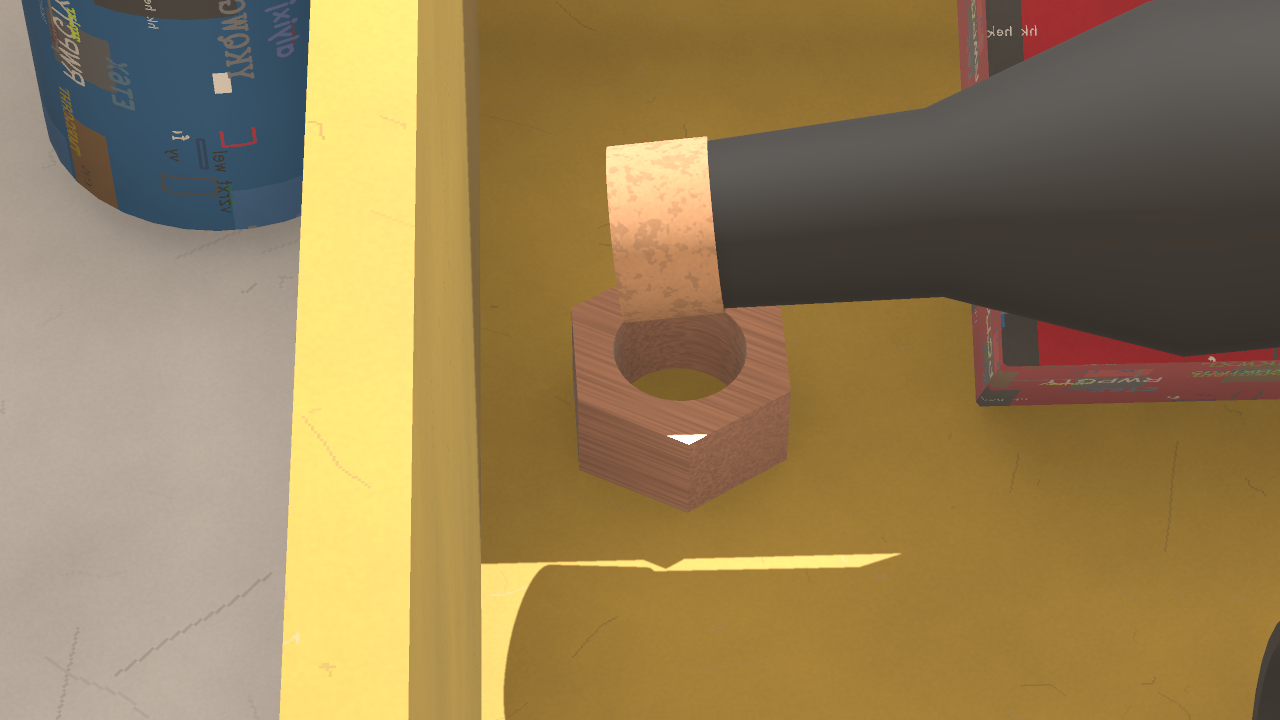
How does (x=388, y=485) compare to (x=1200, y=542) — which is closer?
(x=388, y=485)

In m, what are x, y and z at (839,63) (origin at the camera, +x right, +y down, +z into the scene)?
(0.041, -0.061, 0.674)

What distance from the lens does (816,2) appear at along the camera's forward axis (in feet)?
2.198

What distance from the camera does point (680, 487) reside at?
1.955ft

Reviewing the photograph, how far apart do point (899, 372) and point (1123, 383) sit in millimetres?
46

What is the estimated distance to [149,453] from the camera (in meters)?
0.616

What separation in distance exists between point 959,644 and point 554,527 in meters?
0.077

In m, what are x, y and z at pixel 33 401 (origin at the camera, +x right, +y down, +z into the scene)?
(-0.115, 0.008, 0.624)

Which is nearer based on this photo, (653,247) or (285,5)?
(653,247)

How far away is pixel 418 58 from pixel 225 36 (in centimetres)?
23.3

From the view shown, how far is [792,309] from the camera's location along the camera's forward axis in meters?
0.632

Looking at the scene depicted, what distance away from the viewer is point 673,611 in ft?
1.925

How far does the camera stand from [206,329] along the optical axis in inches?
25.00

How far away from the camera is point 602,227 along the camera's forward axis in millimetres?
645

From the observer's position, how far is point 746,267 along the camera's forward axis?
544 mm
